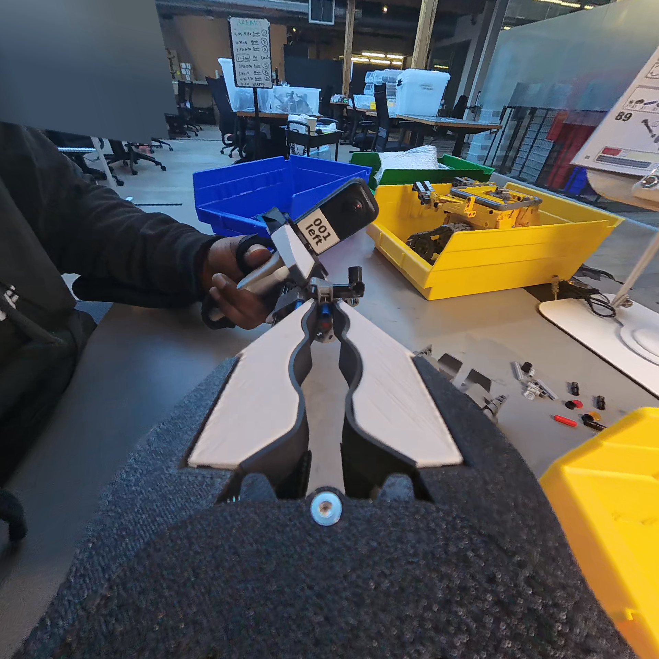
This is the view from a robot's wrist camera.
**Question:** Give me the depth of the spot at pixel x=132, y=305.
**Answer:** The z-distance from the camera to the spot at pixel x=132, y=305 is 34.8 centimetres.

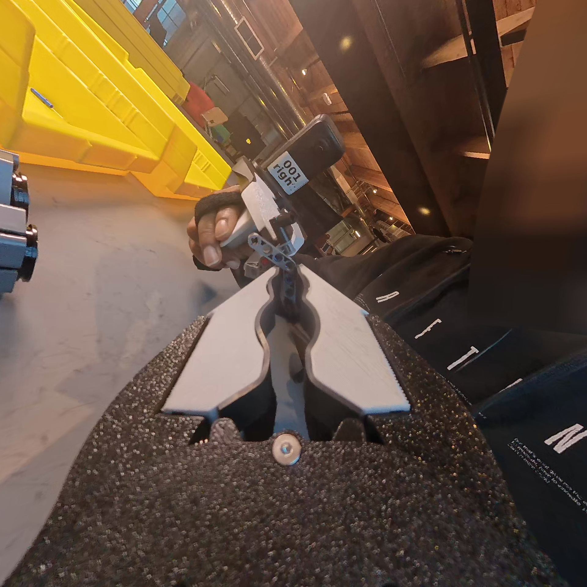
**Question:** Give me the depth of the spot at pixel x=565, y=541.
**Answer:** The z-distance from the camera to the spot at pixel x=565, y=541 is 15.2 centimetres.

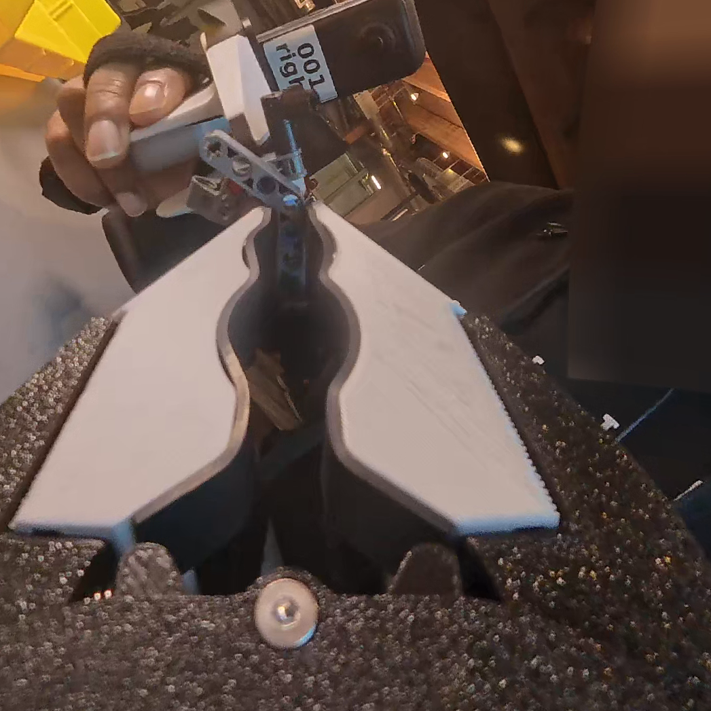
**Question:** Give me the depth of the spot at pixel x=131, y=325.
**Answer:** The z-distance from the camera to the spot at pixel x=131, y=325 is 9.0 centimetres.

